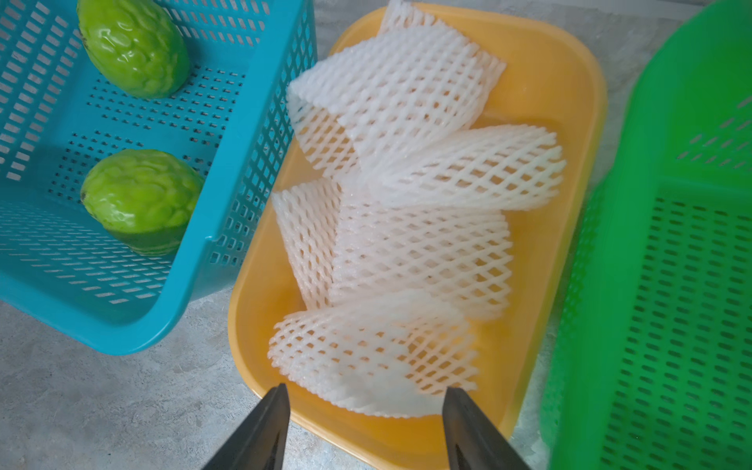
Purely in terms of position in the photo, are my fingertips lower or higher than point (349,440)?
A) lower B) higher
B
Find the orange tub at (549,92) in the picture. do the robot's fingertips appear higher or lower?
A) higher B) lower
B
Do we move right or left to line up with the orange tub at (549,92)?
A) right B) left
A
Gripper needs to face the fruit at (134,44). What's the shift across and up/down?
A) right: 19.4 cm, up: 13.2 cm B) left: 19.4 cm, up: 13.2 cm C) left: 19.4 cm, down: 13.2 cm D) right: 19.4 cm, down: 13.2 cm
B
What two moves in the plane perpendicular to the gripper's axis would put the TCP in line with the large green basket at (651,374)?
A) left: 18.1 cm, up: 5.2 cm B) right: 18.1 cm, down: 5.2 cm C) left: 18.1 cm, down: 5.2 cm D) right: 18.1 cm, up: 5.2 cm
B
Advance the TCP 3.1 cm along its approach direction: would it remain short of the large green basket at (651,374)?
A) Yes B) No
A
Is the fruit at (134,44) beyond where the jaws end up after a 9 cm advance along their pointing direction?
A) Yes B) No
A
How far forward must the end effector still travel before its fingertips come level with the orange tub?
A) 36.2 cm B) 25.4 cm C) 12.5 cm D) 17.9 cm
C
